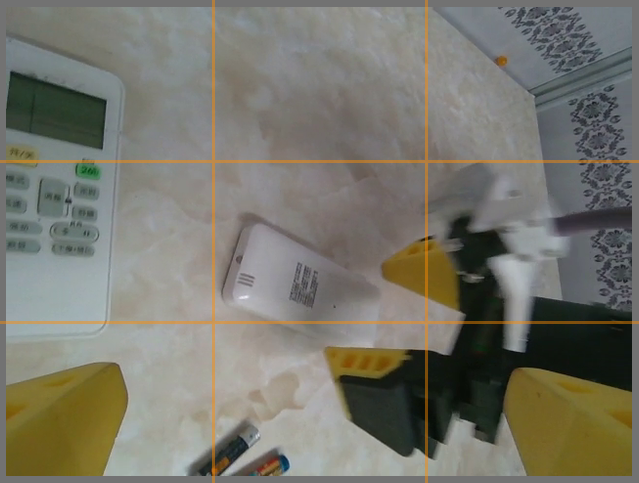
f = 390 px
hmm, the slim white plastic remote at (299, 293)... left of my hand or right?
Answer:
left
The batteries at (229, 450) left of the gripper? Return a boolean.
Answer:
true
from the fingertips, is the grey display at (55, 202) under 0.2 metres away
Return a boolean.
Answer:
true
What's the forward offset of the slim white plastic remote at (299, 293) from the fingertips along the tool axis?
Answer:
0.142 metres
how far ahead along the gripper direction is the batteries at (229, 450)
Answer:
0.072 metres
